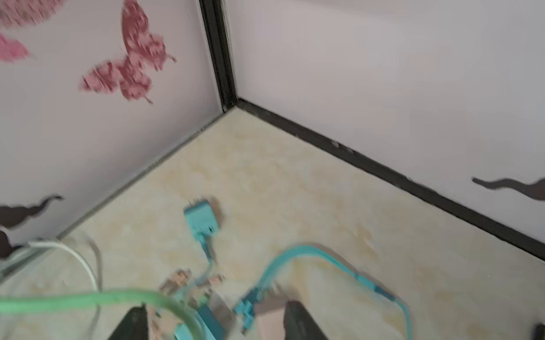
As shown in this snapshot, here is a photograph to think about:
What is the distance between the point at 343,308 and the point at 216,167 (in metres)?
0.282

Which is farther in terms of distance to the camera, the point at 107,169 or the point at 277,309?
the point at 107,169

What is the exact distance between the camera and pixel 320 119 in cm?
56.4

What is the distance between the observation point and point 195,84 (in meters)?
0.613

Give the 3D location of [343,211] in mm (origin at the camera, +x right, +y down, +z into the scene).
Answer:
(94, 53, 456)

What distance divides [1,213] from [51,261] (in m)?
0.121

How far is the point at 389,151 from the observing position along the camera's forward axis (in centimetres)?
51.0

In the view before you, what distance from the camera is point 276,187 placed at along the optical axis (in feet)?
1.611

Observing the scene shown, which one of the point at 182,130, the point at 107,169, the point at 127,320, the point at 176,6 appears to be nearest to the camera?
the point at 127,320

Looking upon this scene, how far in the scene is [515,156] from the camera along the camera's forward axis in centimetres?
41.0

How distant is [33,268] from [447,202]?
2.030 feet

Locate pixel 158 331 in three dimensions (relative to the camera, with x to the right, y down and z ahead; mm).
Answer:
(-141, 184, 354)

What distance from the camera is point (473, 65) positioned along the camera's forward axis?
377 mm

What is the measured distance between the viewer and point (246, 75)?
2.058ft

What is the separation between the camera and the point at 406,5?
0.377 metres

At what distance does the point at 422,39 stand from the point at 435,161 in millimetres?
165

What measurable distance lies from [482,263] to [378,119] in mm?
208

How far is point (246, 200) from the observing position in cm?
47.6

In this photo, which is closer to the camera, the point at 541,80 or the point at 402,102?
the point at 541,80

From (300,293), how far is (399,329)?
4.06 inches

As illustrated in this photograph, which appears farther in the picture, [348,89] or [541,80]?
[348,89]

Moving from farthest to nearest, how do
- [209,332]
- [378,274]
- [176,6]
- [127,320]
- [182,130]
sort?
[182,130]
[176,6]
[378,274]
[209,332]
[127,320]

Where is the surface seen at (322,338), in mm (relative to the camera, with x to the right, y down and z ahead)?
(11, 39, 81)
